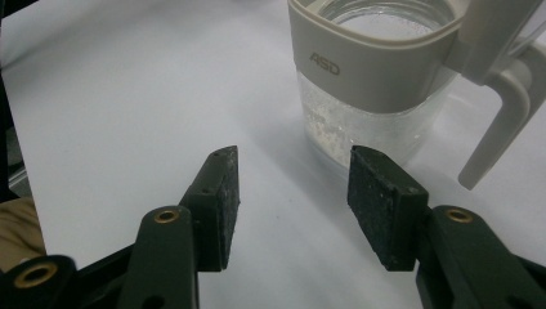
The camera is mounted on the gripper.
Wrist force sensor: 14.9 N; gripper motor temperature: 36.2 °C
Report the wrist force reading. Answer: 14.9 N
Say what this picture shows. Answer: A clear container with a light grey collar and handle stands on a white surface in front of a robot gripper's two black fingers.
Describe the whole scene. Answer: Two black gripper fingers reach in from the bottom of the view, held apart over a white surface. Beyond them, at the upper right, is a clear container with a light grey collar and handle, marked ASD, with some white material inside. A patch of brown shows at the lower left, past the edge of the white surface.
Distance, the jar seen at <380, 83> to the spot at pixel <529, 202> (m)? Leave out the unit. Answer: 0.121
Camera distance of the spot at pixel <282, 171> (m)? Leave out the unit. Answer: 0.193
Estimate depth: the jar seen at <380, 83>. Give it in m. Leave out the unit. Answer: 0.111
